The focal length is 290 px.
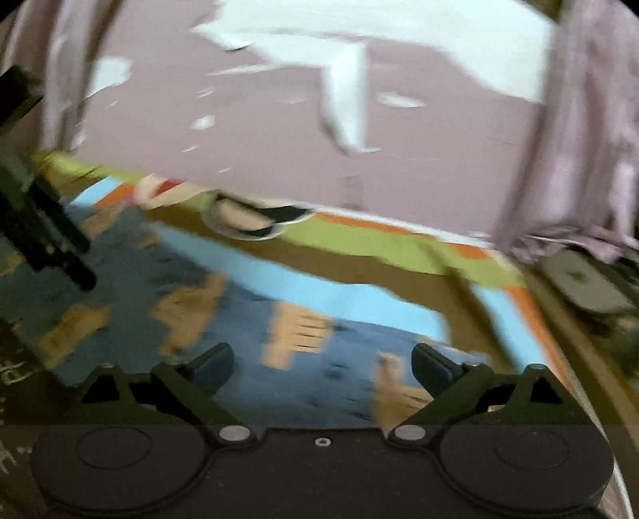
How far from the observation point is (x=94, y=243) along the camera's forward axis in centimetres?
25.1

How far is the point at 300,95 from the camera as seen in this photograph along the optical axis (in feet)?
1.396

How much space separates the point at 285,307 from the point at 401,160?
0.364 m

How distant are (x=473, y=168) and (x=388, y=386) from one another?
0.456 meters

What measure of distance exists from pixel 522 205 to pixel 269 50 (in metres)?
0.521

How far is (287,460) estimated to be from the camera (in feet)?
0.157

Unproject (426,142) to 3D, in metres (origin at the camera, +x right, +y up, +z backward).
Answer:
(0.180, 0.230, -0.456)

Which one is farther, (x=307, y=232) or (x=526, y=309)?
(x=307, y=232)

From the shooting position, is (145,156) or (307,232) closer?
(307,232)

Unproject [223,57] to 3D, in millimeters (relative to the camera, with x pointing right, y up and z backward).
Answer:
(-171, 376, -389)

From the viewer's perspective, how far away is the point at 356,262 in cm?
33.9

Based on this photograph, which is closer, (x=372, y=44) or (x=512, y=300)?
(x=512, y=300)

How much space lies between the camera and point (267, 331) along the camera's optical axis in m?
0.221

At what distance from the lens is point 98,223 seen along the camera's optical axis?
280mm

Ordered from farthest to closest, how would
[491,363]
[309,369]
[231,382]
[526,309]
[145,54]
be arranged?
[145,54], [526,309], [491,363], [309,369], [231,382]

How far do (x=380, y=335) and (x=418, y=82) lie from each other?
1.400 feet

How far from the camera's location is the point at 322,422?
0.539 feet

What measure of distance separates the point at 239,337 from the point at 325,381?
72 mm

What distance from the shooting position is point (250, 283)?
276 mm

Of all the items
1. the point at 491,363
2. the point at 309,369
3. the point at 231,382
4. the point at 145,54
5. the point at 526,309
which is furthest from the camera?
the point at 145,54

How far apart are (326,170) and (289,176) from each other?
6.5cm

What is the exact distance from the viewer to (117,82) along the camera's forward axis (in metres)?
0.392

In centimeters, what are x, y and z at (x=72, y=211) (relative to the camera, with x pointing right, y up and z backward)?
(-33.6, 8.5, -28.5)
